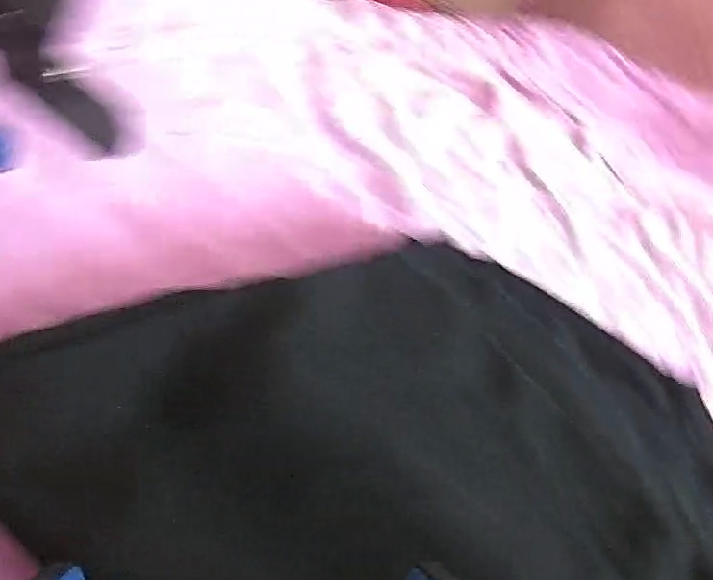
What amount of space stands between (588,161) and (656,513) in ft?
2.139

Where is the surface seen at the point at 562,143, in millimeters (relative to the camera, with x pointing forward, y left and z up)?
(906, -271, 197)

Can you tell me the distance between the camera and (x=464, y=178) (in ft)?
2.061

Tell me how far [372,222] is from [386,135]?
0.182 m

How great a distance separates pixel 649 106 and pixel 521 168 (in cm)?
99.0

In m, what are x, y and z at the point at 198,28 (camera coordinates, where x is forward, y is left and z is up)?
(0.629, 0.137, 0.247)

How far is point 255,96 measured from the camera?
567mm

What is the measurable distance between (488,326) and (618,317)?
209 millimetres

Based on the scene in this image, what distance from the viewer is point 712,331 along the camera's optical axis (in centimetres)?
61.0

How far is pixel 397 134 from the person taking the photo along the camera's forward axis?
25.48 inches

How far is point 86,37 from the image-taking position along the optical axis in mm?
493

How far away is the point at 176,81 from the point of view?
513 mm

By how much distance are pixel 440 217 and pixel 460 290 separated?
0.150 meters

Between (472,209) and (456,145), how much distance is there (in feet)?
0.466

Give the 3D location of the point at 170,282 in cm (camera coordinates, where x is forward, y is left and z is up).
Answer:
(32.3, 8.4, 0.4)

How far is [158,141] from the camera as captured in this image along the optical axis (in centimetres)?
42.5

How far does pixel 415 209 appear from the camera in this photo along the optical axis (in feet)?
1.718

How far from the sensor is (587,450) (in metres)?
0.342
